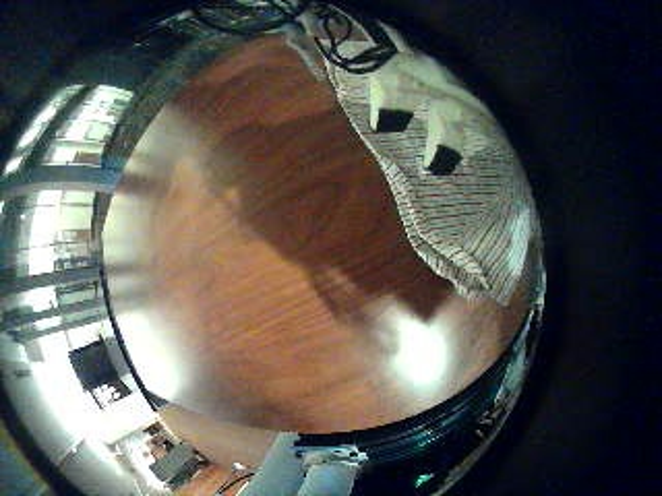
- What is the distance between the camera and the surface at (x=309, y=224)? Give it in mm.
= 96
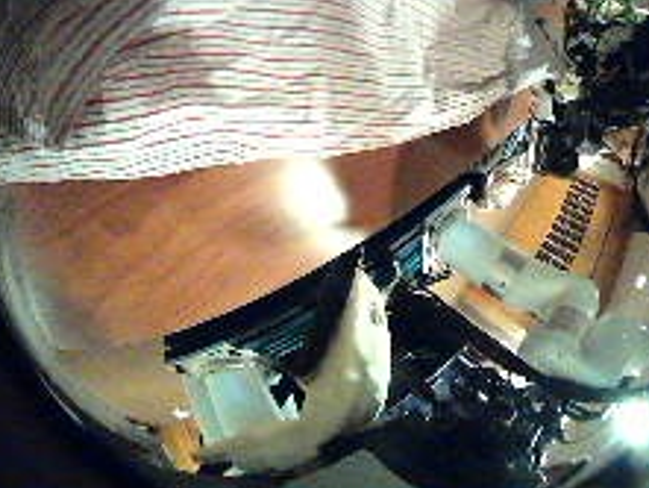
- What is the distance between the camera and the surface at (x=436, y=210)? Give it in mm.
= 343
